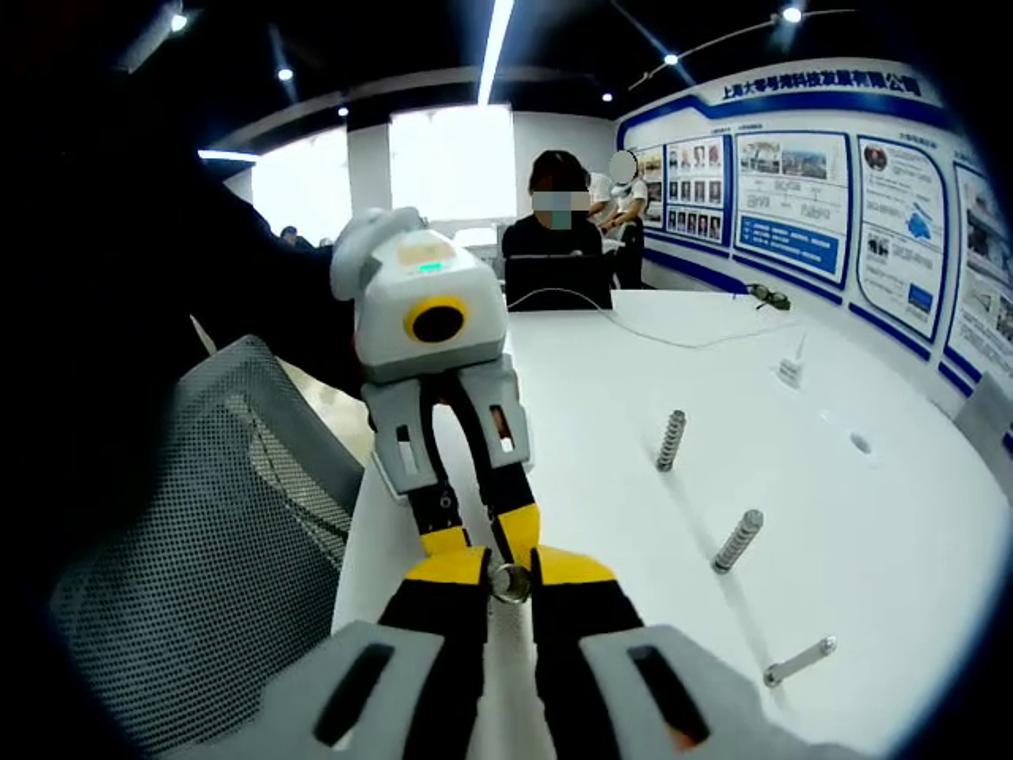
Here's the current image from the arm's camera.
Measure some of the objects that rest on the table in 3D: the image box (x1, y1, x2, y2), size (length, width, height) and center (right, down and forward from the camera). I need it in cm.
metal spring: [712, 510, 763, 575], [1.5, 0.9, 5.7], [14.9, 10.7, 16.0] cm

